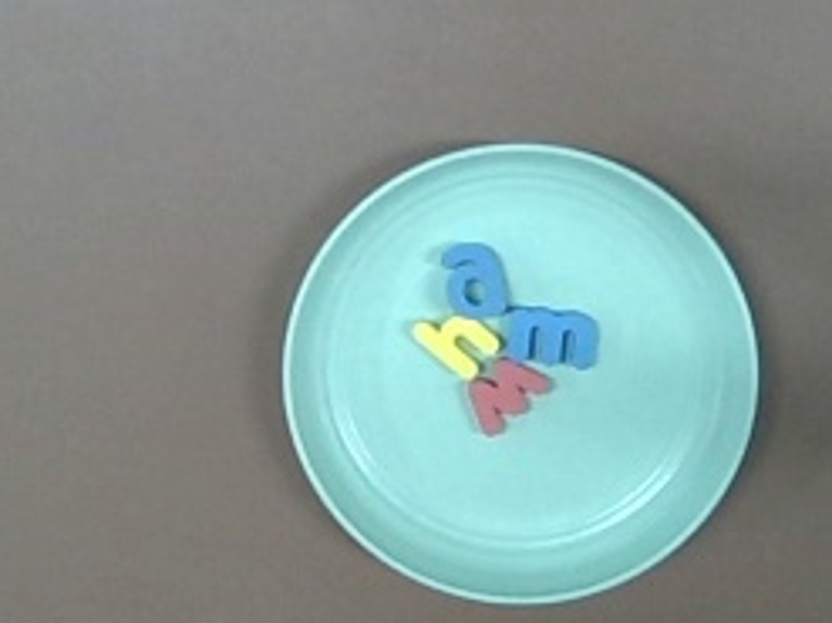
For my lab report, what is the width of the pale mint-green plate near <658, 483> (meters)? Just about 0.202 m.
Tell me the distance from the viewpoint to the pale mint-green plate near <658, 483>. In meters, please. 0.572 m from the camera.
